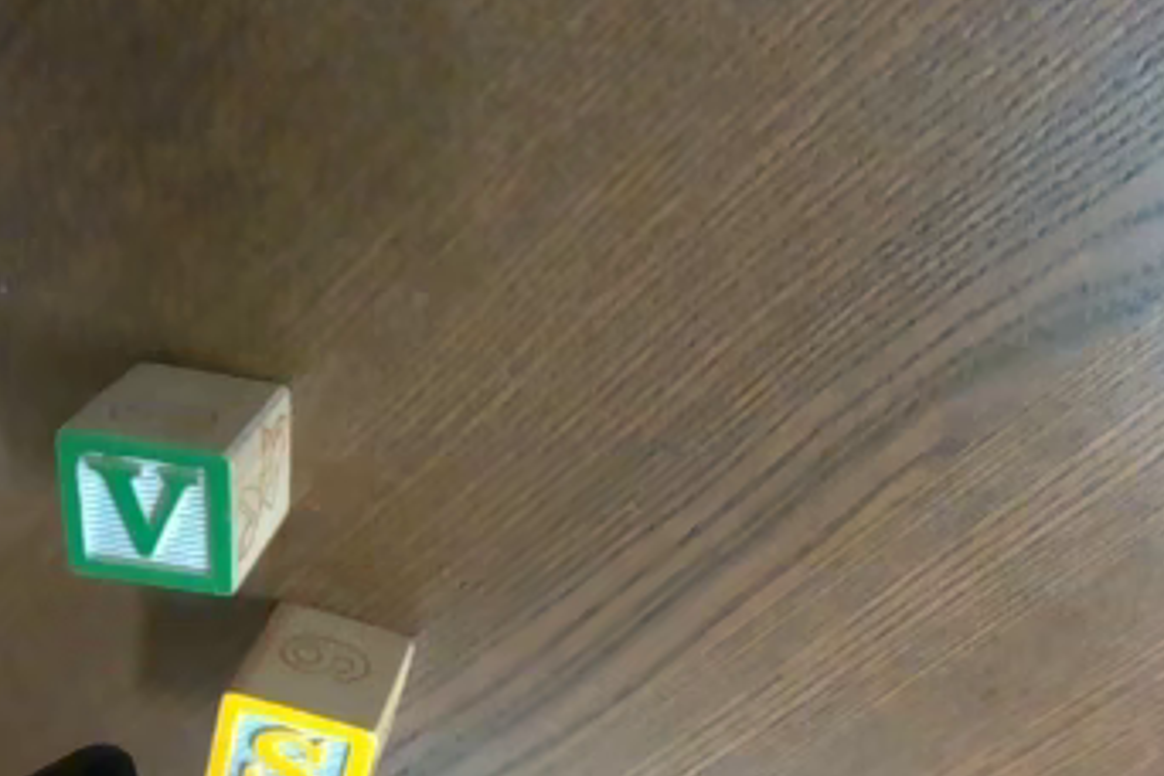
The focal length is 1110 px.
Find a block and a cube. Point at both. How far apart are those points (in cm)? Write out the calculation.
Block: at (175, 450), depth: about 18.7 cm
Cube: at (311, 702), depth: about 21.4 cm
Gap in the image plane: about 5.2 cm
Depth gap = 21.4 - 18.7 = 2.7 cm
Straight-line distance = sqrt(gap in the image plane^2 + depth gap^2) = sqrt(5.2^2 + 2.7^2) = 5.9 cm
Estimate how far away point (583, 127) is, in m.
0.19
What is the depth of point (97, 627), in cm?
24.1
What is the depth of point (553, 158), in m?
0.19
